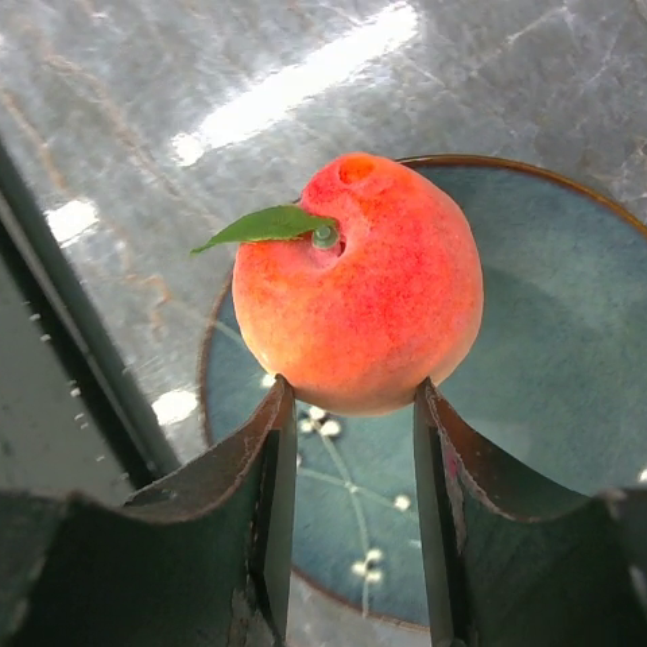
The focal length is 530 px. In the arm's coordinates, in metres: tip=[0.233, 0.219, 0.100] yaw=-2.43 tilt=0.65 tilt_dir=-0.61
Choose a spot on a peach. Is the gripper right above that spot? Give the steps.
Peach: pixel (363, 317)
Going straight down, the gripper lands at: (358, 398)
Offset right in the image: about 0.004 m
Offset up in the image: about 0.027 m
Image right, in the arm's axes = (cos(yaw), sin(yaw)) = (cos(-2.43), sin(-2.43)) = (-0.757, -0.653)
Image up, in the arm's axes = (-sin(yaw), cos(yaw)) = (0.653, -0.757)
Move = offset right * image right + offset up * image up = 0.004 * (-0.757, -0.653) + 0.027 * (0.653, -0.757) = (0.015, -0.023) m
New position = tip + move = (0.233, 0.219) + (0.015, -0.023) = (0.248, 0.196) m
Distance to move = sqrt(0.015^2 + (-0.023)^2) = 0.027 m
Lined up (within 0.02 m)? 0.027 >= 0.02, so no
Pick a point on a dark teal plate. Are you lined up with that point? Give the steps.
Dark teal plate: pixel (593, 376)
Going straight down, the gripper lands at: (358, 398)
Offset right in the image: about 0.081 m
Offset up in the image: about -0.015 m (measured parallel to the ground, though from here the point appears above the landing spot)
Image right, in the arm's axes = (cos(yaw), sin(yaw)) = (cos(-2.43), sin(-2.43)) = (-0.757, -0.653)
Image up, in the arm's axes = (-sin(yaw), cos(yaw)) = (0.653, -0.757)
Move = offset right * image right + offset up * image up = 0.081 * (-0.757, -0.653) + (-0.015) * (0.653, -0.757) = (-0.071, -0.042) m
New position = tip + move = (0.233, 0.219) + (-0.071, -0.042) = (0.162, 0.177) m
Distance to move = sqrt((-0.071)^2 + (-0.042)^2) = 0.082 m
Lined up (within 0.02 m)? 0.082 >= 0.02, so no
